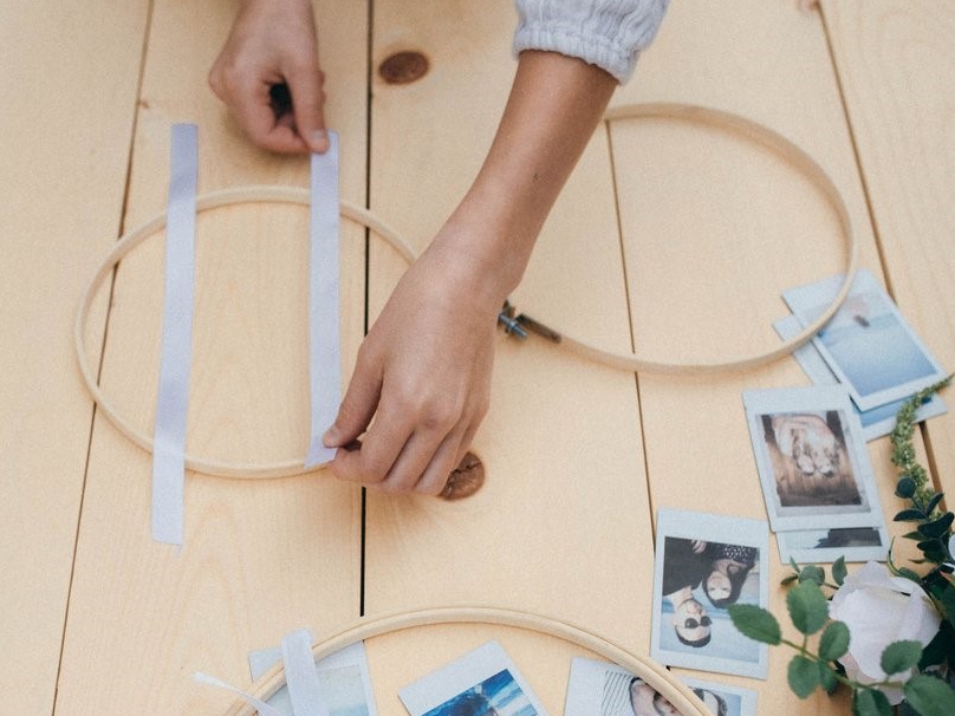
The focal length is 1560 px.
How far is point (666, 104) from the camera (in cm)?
82.5
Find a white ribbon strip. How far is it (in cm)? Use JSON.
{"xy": [176, 342], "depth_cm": 76.1}
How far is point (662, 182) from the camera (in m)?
0.813
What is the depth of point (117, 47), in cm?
86.8
